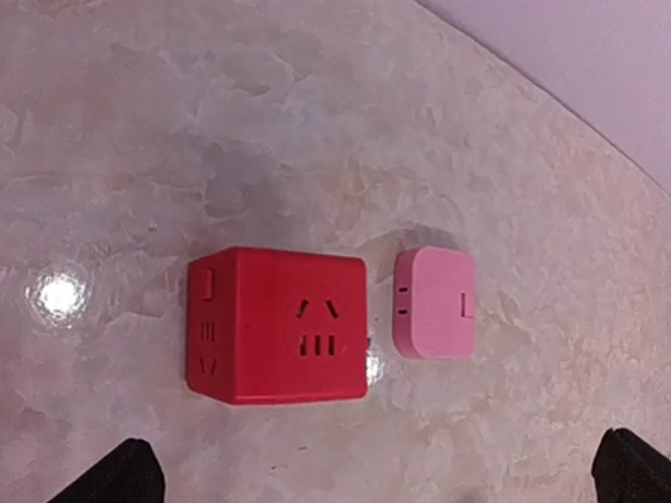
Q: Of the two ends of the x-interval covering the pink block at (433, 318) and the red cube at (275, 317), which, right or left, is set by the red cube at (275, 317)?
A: Left
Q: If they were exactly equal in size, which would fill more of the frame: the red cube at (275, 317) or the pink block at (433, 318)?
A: The red cube
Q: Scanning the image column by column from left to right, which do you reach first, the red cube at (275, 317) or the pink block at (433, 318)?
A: The red cube
